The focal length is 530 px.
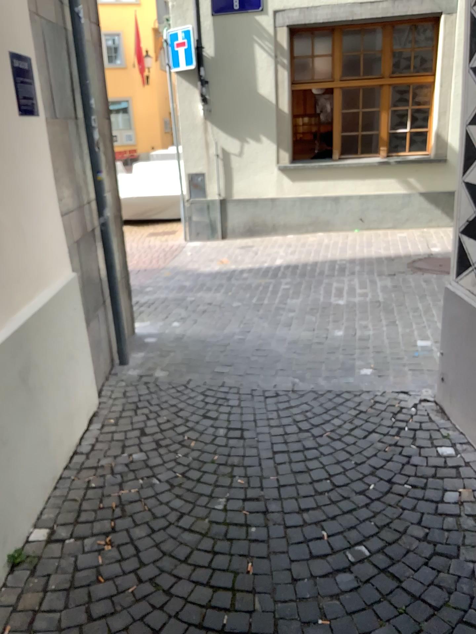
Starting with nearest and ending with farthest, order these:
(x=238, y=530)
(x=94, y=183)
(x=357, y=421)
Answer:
(x=238, y=530) → (x=357, y=421) → (x=94, y=183)

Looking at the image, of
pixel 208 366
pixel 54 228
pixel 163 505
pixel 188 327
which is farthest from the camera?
pixel 188 327

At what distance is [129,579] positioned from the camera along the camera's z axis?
1994 mm

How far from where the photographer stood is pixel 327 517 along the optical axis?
2311 millimetres

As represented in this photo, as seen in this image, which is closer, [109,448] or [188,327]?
[109,448]

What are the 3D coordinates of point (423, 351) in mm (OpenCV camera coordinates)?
(1404, 313, 4012)

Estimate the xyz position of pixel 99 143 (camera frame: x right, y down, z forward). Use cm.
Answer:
(-93, -112, 360)

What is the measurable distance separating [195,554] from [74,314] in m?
1.55

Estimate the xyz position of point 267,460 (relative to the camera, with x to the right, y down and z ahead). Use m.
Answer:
(0.16, 0.78, 2.76)

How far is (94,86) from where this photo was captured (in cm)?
344

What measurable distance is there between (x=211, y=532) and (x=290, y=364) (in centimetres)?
187

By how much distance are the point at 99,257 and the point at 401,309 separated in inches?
109

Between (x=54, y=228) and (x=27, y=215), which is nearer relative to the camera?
(x=27, y=215)

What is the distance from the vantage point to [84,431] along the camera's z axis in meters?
3.08

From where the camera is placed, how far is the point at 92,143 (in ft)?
11.5

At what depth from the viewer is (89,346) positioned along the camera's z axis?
3.42m

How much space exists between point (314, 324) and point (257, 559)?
2.86 meters

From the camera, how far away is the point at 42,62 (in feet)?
9.26

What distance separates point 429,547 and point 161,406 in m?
1.81

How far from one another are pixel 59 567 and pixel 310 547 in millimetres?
980

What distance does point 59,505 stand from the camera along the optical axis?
241 centimetres

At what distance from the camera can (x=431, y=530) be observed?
7.13 ft
